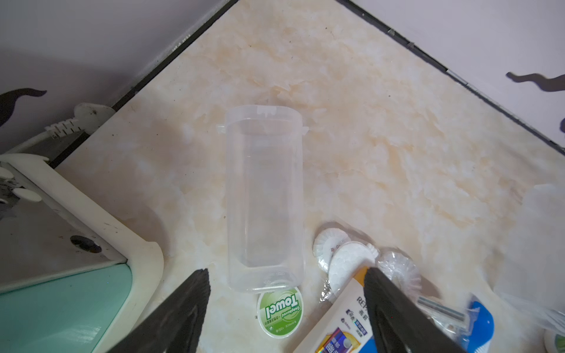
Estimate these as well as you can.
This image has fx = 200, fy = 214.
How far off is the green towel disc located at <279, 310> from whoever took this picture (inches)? 8
